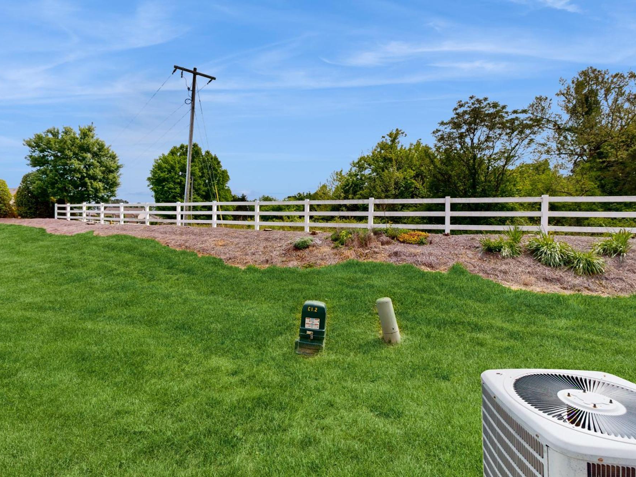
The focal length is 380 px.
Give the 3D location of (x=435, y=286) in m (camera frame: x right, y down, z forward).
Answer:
(2.16, 0.88, 7.12)

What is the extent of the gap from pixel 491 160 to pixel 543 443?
19.9 m

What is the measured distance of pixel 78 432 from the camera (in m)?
3.29

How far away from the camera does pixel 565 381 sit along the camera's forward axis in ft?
5.86

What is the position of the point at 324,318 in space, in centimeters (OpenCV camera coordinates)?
(8, 105, 503)

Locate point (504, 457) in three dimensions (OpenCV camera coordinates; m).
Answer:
(0.77, 0.91, 1.60)

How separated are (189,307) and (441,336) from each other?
13.9ft

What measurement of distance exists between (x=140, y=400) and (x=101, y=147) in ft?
108

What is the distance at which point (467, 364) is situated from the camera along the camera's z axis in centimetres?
458

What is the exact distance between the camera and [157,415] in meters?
3.54

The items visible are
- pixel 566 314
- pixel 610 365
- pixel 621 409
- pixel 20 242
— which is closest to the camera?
pixel 621 409

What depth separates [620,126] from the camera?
881 inches

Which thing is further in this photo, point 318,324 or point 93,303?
point 93,303

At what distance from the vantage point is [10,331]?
5782 millimetres

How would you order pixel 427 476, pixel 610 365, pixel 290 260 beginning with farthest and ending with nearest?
pixel 290 260 → pixel 610 365 → pixel 427 476

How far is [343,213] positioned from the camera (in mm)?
10816

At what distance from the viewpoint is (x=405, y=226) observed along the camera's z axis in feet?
35.0

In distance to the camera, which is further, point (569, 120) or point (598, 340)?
point (569, 120)

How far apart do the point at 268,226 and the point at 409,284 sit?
948 cm

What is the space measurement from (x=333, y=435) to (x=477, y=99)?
1905 centimetres

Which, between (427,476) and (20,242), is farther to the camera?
(20,242)

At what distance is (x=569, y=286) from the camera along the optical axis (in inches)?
286

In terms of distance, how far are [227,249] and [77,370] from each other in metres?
6.27
